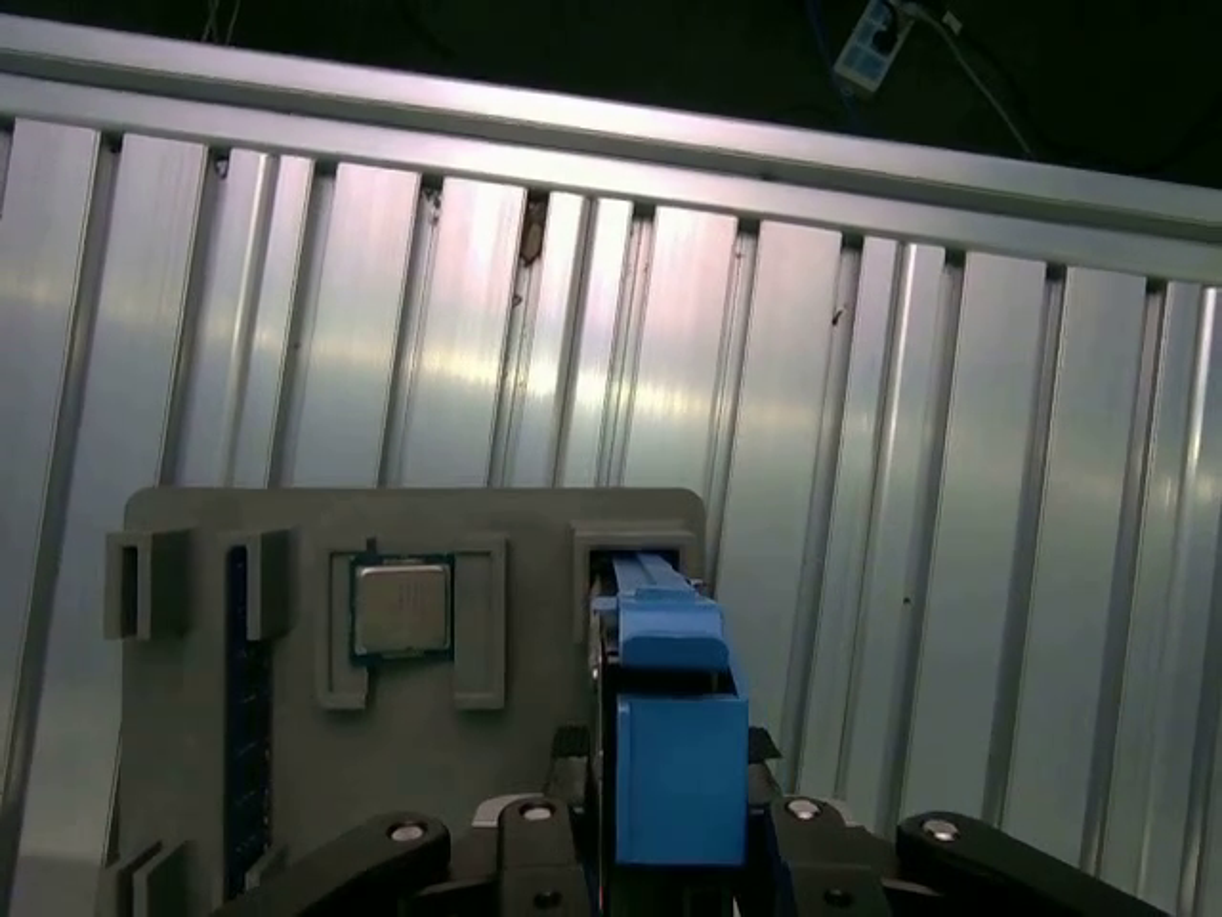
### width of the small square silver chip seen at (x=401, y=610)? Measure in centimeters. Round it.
3 cm

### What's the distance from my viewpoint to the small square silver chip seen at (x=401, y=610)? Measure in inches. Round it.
10 in

